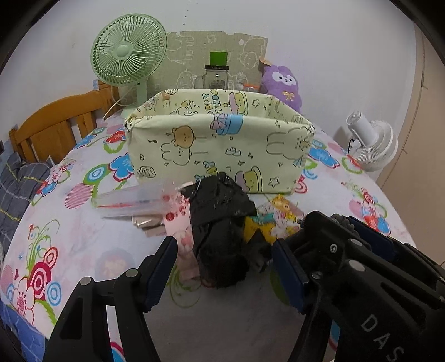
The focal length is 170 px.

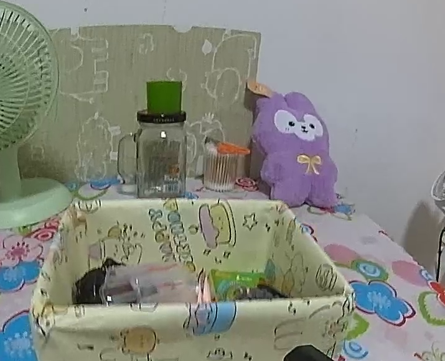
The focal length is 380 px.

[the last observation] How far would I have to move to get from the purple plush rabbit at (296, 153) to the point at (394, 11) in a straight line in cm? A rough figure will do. Best guess: 43 centimeters.
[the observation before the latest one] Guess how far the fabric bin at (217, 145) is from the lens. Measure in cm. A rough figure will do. Estimated at 16 centimeters.
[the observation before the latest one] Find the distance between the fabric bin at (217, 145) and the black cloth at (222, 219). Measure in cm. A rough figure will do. The distance is about 7 centimeters.
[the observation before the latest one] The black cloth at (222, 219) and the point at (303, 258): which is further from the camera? It's the black cloth at (222, 219).
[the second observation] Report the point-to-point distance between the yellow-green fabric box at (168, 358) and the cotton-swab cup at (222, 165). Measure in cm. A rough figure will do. Roughly 46 centimeters.
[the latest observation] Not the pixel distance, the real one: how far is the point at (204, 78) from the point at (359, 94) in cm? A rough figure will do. They're about 32 centimeters apart.
